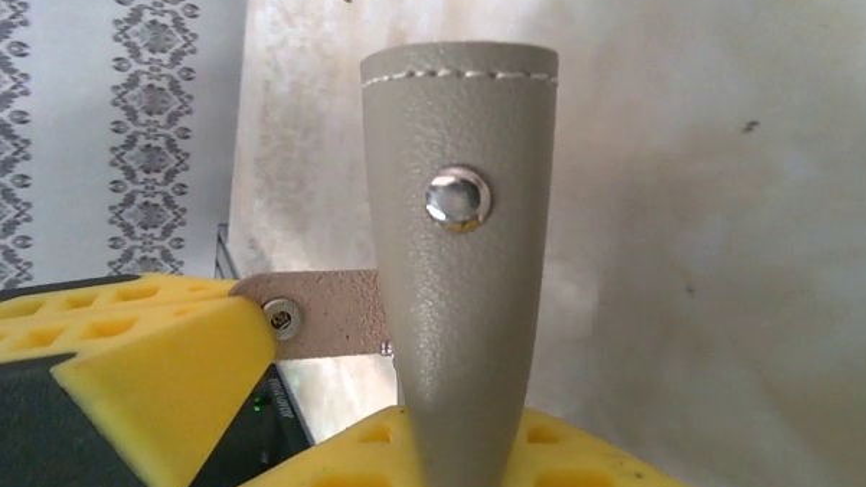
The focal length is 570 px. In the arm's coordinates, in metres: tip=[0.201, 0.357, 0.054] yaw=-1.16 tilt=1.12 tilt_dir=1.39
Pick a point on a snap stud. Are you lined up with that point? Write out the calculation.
Snap stud: at (458, 198)
Where the gripper would land, going straight down: (653, 405)
Gap right in the image ≈ 0.034 m, after correcting for the viewing angle (in raw pixels, the point is left of the landing spot)
Gap up in the image ≈ 0.035 m
Image right, in the arm's axes = (cos(yaw), sin(yaw)) = (cos(-1.16), sin(-1.16)) = (0.399, -0.917)
Image up, in the arm's axes = (-sin(yaw), cos(yaw)) = (0.917, 0.399)
Move = gap right × image right + gap up × image up = 0.034 × (0.399, -0.917) + 0.035 × (0.917, 0.399) = (0.046, -0.017) m
Goal = tip + move = (0.201, 0.357) + (0.046, -0.017) = (0.247, 0.340) m
Length of the move = √(0.046² + (-0.017)²) = 0.049 m
Lined up (within 0.02 m)? 0.049 ≥ 0.02, so no
